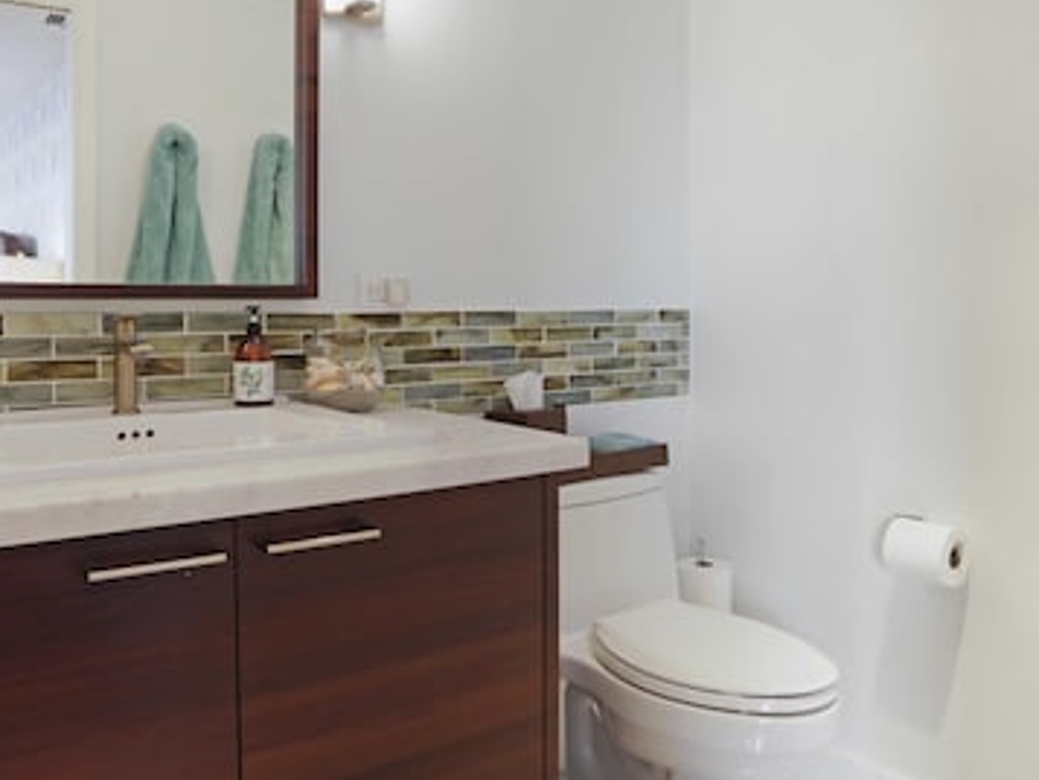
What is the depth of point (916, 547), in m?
1.930
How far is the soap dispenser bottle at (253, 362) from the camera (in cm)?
179.0
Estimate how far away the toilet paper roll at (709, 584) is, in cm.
228.5
